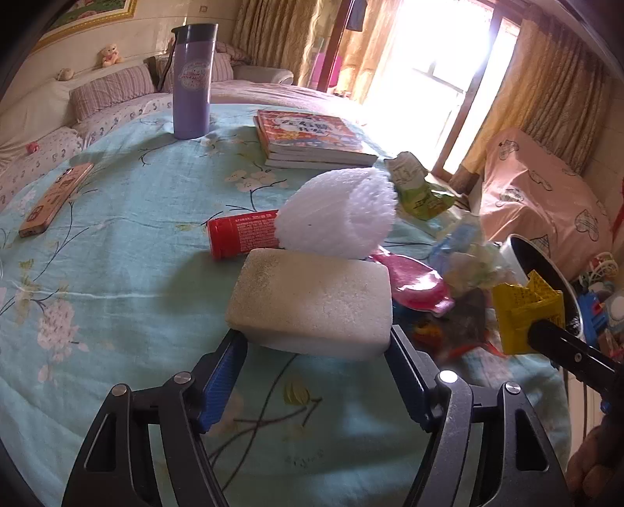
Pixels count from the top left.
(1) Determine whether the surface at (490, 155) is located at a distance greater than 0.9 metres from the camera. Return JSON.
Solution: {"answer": true}
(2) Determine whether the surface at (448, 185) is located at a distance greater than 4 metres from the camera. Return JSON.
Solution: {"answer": false}
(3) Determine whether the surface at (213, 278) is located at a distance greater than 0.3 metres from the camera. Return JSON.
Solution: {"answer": false}
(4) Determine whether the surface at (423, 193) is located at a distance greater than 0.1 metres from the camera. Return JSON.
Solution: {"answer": true}
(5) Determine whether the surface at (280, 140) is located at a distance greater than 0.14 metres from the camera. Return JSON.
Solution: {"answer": true}
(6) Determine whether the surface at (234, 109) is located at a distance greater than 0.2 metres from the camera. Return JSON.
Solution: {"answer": true}
